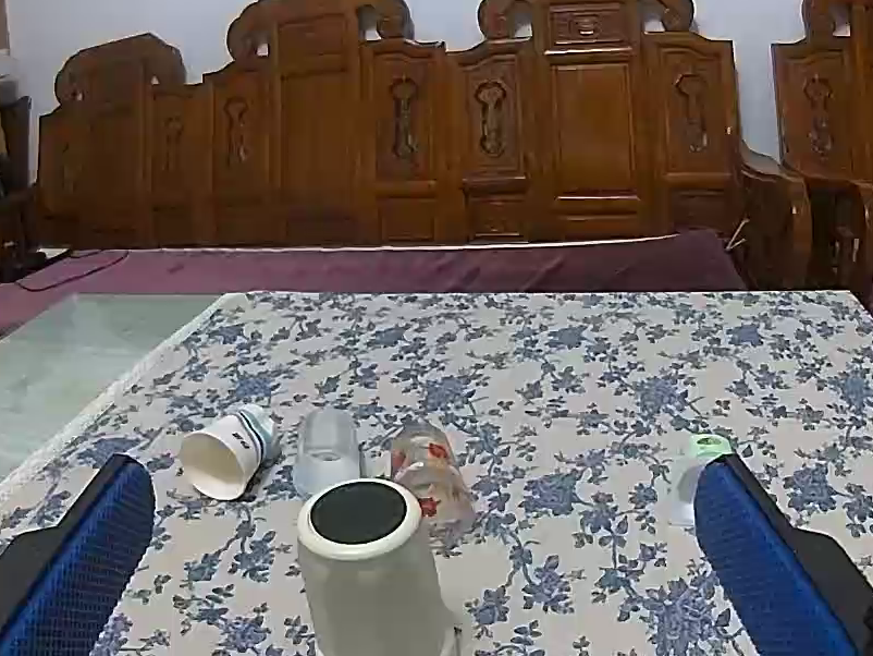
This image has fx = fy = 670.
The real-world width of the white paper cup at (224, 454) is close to 61 mm.
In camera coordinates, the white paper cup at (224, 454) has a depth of 563 mm.
